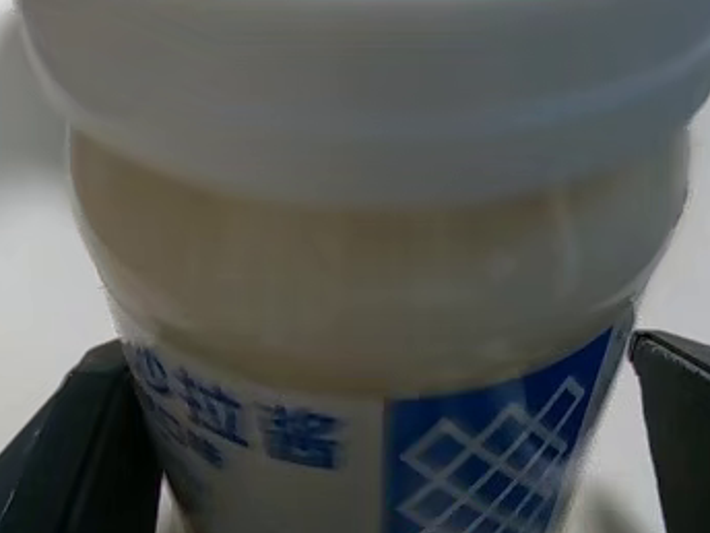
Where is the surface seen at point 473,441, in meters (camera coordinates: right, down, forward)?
(0.010, 0.015, 0.070)

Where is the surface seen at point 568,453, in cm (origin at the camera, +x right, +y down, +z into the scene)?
(2.1, 1.9, 8.1)

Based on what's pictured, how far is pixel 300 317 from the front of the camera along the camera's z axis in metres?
0.060

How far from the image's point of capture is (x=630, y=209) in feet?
0.207

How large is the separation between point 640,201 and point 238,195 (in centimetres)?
3.1

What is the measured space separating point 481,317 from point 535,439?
0.72 inches

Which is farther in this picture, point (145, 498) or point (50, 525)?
point (145, 498)

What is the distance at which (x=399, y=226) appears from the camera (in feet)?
0.192

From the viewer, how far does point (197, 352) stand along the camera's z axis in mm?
66

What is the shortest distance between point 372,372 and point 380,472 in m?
0.012

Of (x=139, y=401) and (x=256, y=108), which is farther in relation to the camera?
(x=139, y=401)

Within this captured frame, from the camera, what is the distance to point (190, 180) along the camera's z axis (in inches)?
2.37

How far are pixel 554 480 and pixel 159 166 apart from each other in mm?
50

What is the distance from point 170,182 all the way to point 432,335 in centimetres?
2.3

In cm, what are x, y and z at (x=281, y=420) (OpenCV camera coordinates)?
(-0.6, 1.3, 6.8)

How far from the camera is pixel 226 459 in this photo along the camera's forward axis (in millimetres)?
75

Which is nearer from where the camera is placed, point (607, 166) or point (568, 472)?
point (607, 166)

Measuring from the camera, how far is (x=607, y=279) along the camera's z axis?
0.064m

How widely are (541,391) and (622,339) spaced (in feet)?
0.034

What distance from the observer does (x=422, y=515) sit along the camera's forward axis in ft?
0.246

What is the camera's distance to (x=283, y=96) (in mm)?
55
